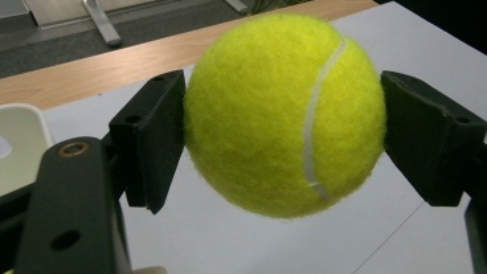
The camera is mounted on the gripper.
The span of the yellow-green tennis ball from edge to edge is 2.6 inches.
